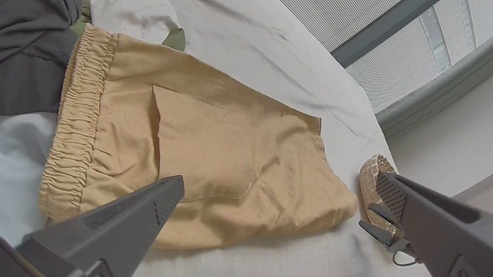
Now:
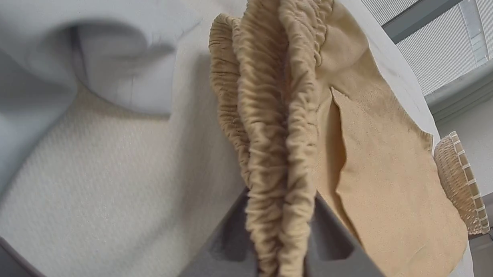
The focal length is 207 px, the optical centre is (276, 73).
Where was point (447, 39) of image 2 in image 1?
[409, 51]
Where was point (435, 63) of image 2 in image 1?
[398, 74]
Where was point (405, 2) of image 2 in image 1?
[366, 18]
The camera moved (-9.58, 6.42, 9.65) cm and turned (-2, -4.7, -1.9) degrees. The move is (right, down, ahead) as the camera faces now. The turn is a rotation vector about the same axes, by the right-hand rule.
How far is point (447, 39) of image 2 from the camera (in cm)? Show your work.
Match in image 1: (409, 51)
Lens distortion: too large to triangulate
Depth: about 118.3 cm
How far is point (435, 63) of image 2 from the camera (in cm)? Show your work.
Match in image 1: (398, 74)
Lens distortion: too large to triangulate
Depth: about 131.9 cm
